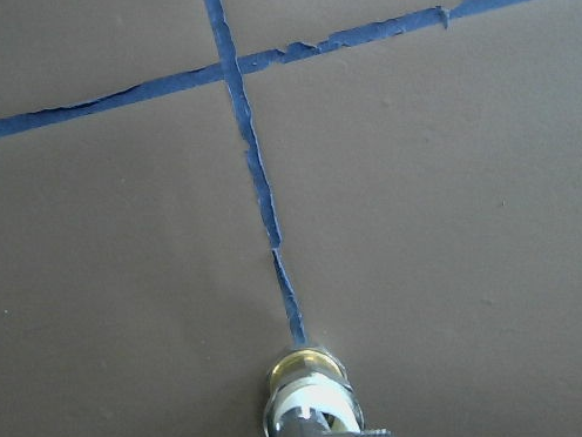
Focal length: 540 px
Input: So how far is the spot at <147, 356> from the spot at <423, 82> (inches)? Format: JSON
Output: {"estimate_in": 8.7}
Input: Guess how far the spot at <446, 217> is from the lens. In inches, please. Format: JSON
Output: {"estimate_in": 12.4}
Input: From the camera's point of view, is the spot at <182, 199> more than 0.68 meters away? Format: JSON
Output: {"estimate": false}
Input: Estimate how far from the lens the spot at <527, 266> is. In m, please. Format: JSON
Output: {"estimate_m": 0.318}
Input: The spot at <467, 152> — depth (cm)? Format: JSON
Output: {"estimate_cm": 31.6}
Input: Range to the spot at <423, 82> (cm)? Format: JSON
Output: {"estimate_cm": 31.4}
